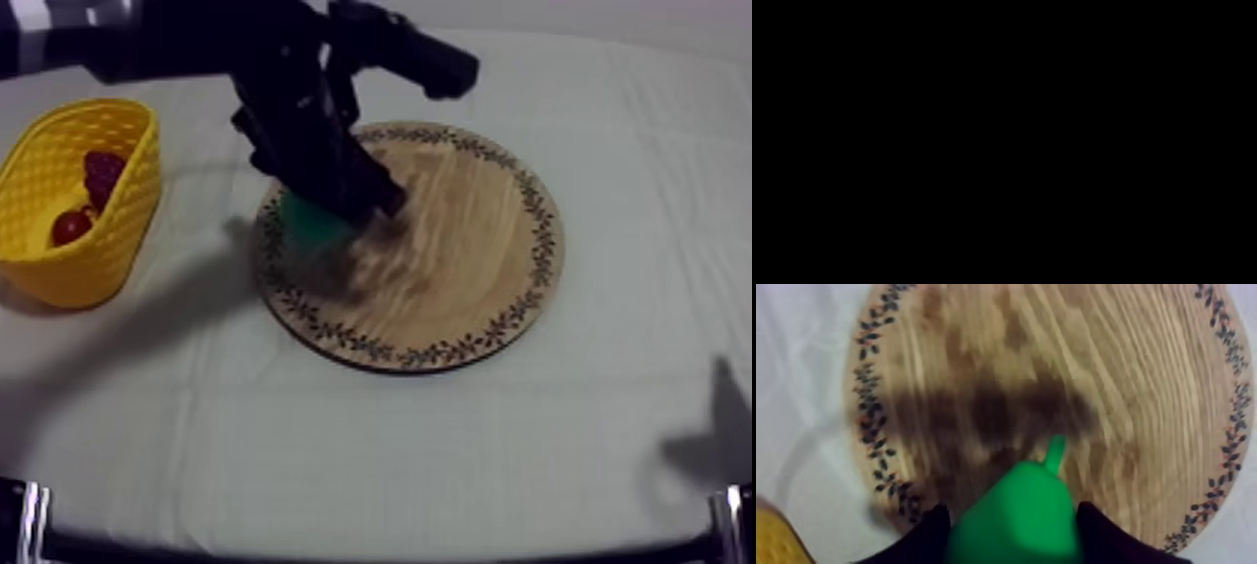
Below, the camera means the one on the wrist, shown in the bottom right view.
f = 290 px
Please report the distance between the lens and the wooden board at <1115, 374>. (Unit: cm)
Somewhere near 19.0 cm.
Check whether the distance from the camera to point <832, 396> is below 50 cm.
yes
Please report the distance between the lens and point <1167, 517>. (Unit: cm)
Close to 19.2 cm.
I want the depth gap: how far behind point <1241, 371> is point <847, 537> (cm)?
5.3 cm farther.
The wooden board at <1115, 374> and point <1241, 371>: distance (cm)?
Just about 11.4 cm.
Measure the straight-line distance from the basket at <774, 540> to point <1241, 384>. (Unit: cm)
That's roughly 43.5 cm.
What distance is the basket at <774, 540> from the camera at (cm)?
Roughly 19.3 cm.
